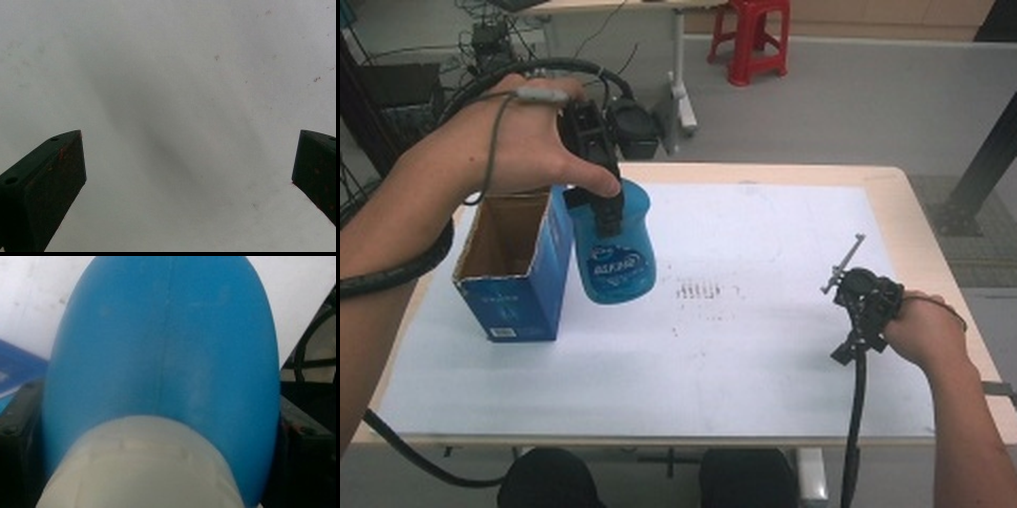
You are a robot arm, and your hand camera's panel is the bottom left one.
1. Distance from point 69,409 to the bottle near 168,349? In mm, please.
26 millimetres.
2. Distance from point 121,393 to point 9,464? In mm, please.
29 millimetres.
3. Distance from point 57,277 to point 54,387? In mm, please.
317 millimetres.
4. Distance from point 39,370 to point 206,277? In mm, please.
301 millimetres.
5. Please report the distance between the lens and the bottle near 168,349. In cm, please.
7.3 centimetres.
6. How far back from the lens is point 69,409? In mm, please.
73 millimetres.
